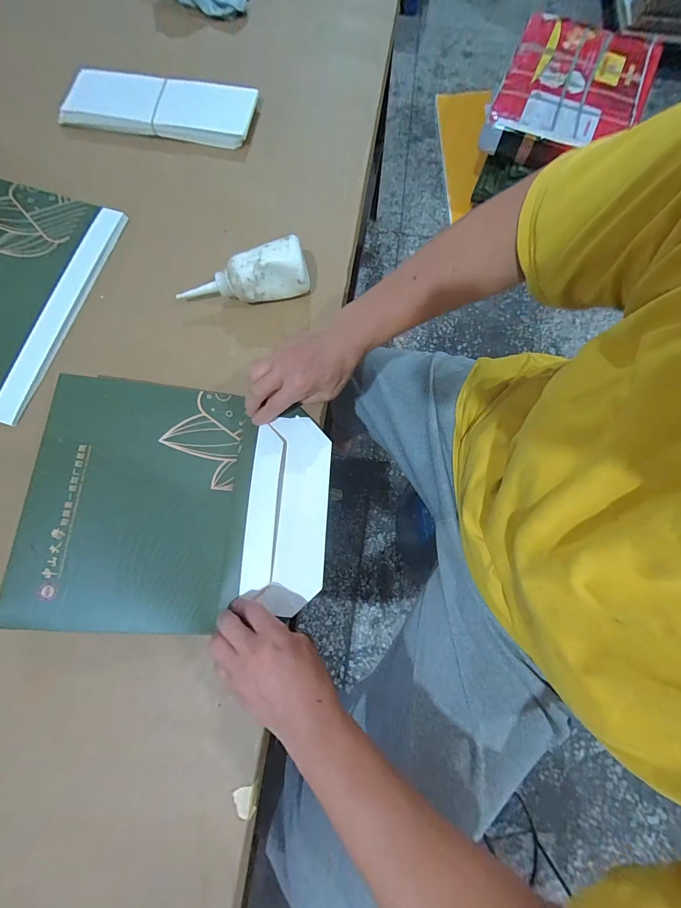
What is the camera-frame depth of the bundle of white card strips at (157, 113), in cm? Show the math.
Edge pixels: (66, 94), (252, 121)
True span across the view ≈ 27.9 cm
Apparent span = sqrt((252 - 66)^2 + (121 - 94)^2) = 188 px
Focal length ≈ 360 px
Depth = focal length * true span / apparent span = 360 * 27.9 / 188 = 53.4 cm
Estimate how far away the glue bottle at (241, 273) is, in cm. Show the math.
Edge pixels: (176, 299), (305, 260)
True span across the view ≈ 16.9 cm
Apparent span = sqrt((305 - 176)^2 + (299 - 260)^2) = 135 px
Depth = focal length * true span / apparent span = 360 * 16.9 / 135 = 45.1 cm
